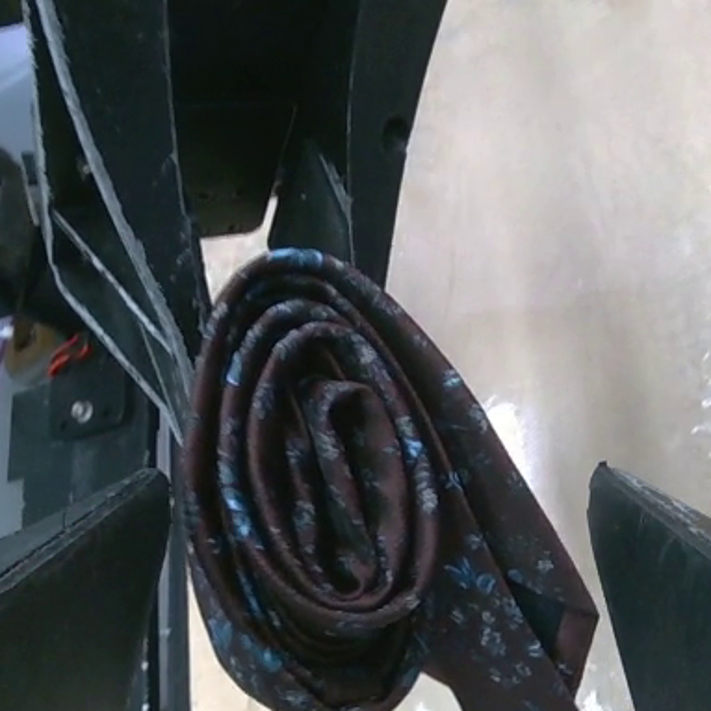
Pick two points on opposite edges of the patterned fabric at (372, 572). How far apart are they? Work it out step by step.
Real span ≈ 7.1 cm
Edges: (221, 662), (525, 483)
Span in pixels = √((525 − 221)² + (662 − 483)²) = 353 px
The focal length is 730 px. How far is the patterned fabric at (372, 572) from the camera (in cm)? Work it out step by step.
Depth = focal length × real span / span in pixels = 730 × 7.1 / 353 = 14.7 cm
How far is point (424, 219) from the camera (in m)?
0.41
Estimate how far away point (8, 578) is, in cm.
8.8
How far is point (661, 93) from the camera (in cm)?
36.2
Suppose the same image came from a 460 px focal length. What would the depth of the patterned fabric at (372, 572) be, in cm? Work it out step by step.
Depth = focal length × real span / span in pixels = 460 × 7.1 / 353 = 9.3 cm
